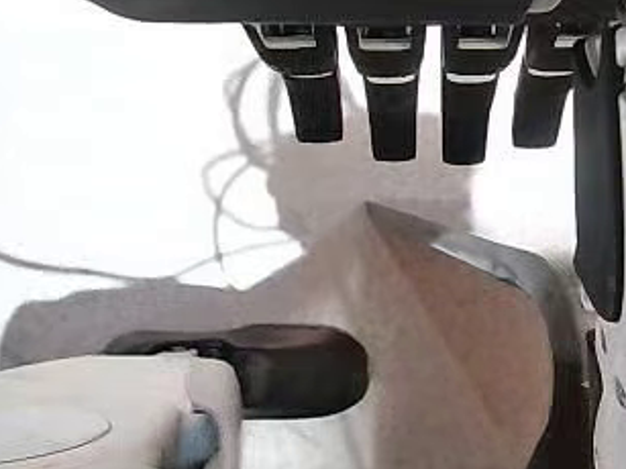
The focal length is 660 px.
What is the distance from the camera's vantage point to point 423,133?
510mm

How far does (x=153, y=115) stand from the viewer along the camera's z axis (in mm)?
507

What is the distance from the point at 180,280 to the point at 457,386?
21.5cm

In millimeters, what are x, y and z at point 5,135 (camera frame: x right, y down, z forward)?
(-207, -69, 503)

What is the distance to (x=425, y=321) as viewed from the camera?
49.6 centimetres

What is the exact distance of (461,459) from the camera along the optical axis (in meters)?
0.487

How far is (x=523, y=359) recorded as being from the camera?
494 millimetres

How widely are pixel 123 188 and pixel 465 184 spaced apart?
25.0 cm

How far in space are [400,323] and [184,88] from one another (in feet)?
0.773

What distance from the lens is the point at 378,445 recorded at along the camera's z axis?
1.602ft

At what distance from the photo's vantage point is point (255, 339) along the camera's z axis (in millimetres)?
477

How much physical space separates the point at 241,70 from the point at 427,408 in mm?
288

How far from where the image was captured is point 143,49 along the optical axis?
0.512 metres

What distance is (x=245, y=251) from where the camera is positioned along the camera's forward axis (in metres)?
0.499

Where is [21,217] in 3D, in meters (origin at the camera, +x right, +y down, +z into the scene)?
(-0.194, -0.013, 0.499)

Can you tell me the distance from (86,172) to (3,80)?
86 millimetres

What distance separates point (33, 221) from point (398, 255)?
0.253m

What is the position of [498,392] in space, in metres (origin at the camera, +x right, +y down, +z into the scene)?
(0.140, 0.120, 0.491)
